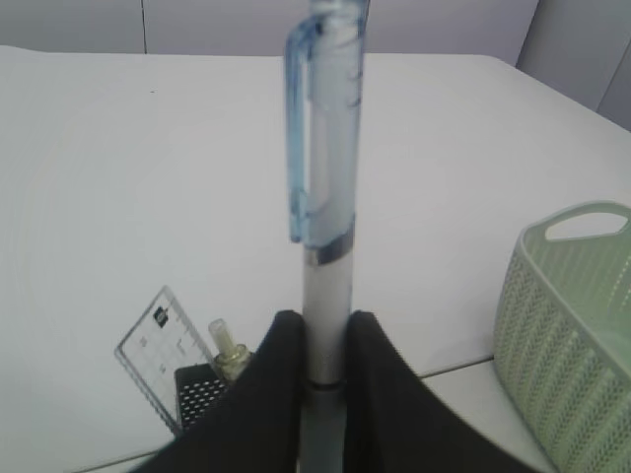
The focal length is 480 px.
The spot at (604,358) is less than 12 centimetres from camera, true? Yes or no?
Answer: No
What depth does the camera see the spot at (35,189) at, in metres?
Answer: Looks like 0.394 metres.
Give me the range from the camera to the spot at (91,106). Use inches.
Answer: Approximately 20.7 inches.
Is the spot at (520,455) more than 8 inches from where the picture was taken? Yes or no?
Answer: Yes
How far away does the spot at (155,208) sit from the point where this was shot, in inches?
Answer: Somewhere near 15.6 inches.
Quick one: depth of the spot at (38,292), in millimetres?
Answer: Roughly 309 millimetres from the viewpoint.
